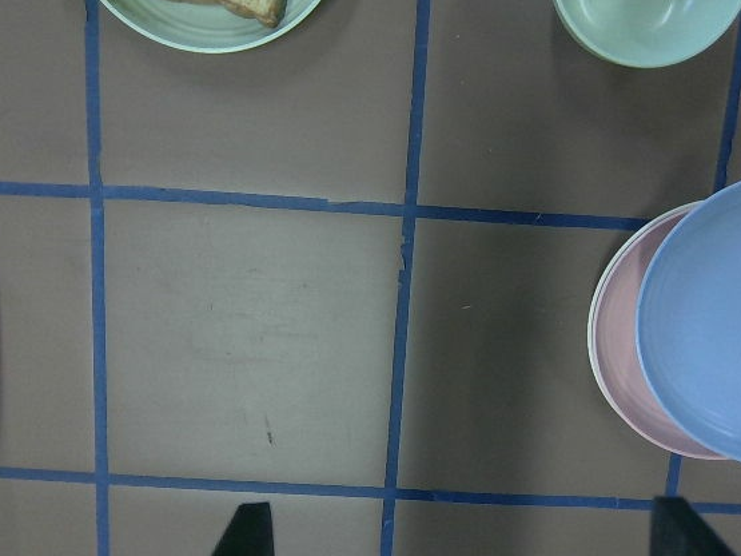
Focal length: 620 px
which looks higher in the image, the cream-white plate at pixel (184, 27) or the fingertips The cream-white plate at pixel (184, 27)
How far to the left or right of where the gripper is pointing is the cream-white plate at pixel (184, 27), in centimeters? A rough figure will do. Left 18 centimeters
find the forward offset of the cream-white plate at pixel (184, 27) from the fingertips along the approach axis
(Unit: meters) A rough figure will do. ~0.31 meters
